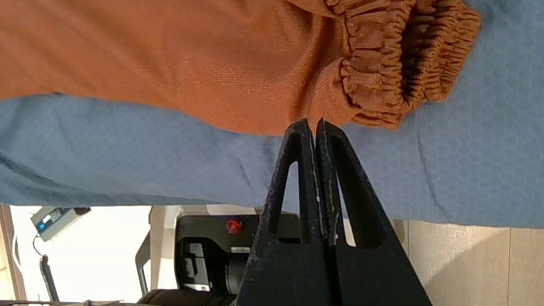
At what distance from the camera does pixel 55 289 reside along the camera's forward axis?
58.24 inches

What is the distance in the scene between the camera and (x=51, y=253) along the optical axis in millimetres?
1448

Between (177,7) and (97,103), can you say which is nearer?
(177,7)

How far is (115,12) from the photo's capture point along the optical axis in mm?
259

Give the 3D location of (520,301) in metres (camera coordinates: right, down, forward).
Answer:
(0.532, 0.318, 0.777)

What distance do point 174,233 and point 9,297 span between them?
3.806 feet

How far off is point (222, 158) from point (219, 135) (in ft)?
0.064

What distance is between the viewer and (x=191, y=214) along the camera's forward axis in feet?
2.547

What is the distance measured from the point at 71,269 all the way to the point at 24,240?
245mm

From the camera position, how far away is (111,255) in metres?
1.315

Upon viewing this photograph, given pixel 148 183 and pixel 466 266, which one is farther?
pixel 466 266

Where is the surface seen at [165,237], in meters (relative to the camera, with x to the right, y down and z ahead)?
(-0.228, 0.182, 0.800)

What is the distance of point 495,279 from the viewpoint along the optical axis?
789 millimetres

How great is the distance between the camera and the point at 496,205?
245 mm

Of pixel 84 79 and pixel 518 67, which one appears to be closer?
pixel 518 67

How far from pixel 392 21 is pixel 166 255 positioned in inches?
29.82

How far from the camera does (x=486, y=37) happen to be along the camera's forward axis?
201 millimetres

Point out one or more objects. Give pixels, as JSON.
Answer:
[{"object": "waistband", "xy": [399, 28]}]
